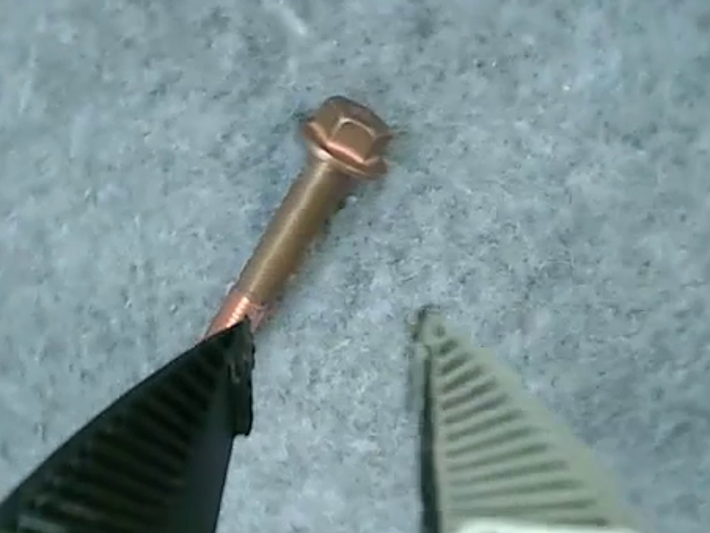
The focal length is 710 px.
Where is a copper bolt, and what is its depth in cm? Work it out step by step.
Position in the image: (305, 209)
Edge pixels: (265, 318), (362, 105)
Apparent size = √((362 − 265)² + (318 − 105)²) = 234 px
Physical size ≈ 5.6 cm
Distance from the camera = focal length × physical size / apparent size = 710 × 5.6 / 234 = 17.0 cm
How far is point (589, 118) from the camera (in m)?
0.158
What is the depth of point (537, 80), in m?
0.154
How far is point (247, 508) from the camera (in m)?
0.197
